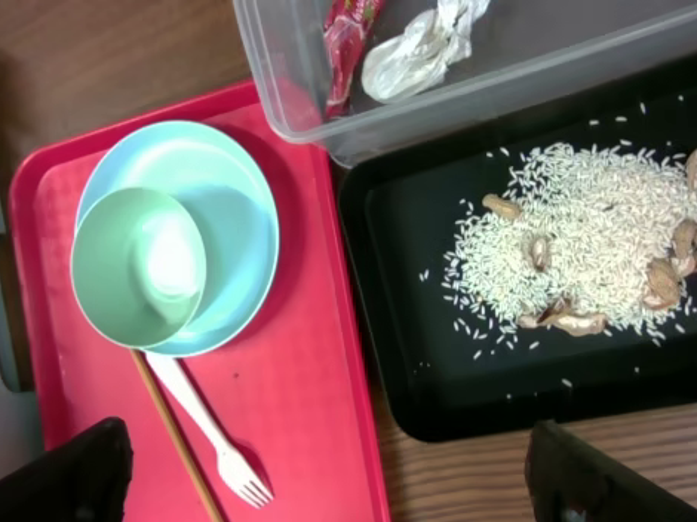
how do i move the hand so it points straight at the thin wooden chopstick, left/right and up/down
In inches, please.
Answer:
left 4.6; down 9.1
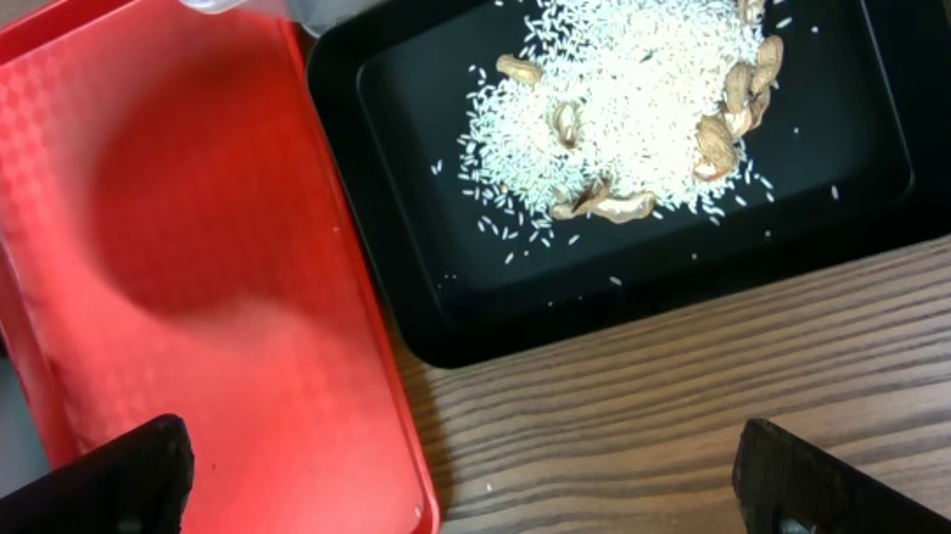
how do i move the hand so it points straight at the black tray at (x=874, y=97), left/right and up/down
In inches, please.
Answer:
right 7.5; up 0.9
